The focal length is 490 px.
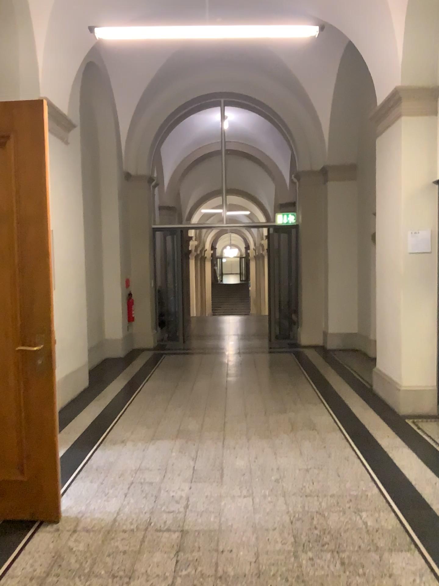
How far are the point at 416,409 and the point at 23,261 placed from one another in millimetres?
3748

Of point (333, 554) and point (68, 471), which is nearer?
point (333, 554)

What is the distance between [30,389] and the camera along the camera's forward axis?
276cm

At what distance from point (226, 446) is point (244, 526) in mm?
1212

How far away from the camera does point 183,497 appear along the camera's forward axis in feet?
10.0

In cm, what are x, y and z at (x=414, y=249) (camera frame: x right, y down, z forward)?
(183, -39, 462)

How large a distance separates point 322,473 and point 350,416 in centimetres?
127

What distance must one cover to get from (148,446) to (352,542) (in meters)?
1.87

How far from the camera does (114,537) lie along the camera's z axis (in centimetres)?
261

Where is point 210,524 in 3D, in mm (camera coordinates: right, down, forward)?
(-56, 1298, 2730)

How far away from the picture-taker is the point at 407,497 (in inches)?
119

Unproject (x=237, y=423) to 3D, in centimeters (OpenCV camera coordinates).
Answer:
(16, 120, 445)

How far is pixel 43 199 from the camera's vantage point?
2.67 meters

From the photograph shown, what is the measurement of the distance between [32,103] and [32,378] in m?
1.52

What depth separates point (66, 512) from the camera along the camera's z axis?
2889 millimetres

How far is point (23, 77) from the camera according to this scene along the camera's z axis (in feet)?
14.6

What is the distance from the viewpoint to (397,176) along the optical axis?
15.2 feet

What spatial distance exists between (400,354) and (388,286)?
2.18 feet

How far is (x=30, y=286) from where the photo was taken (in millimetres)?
2709
